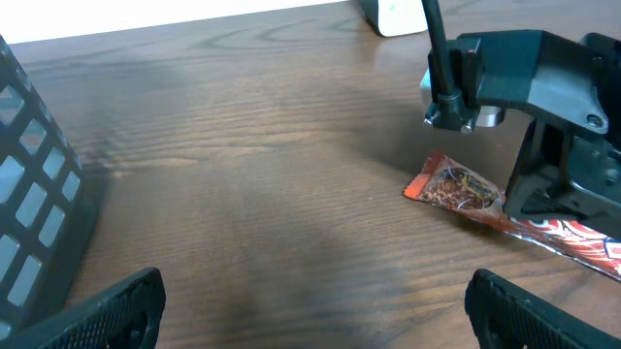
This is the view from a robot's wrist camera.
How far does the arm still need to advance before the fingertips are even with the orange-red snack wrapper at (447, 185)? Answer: Close to 15.5 cm.
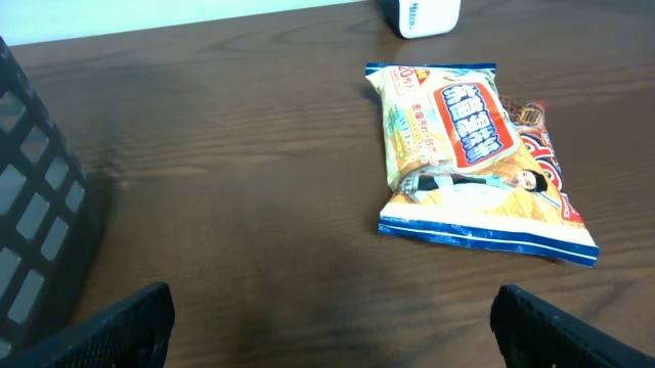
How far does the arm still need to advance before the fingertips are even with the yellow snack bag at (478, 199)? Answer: Close to 11.3 cm.
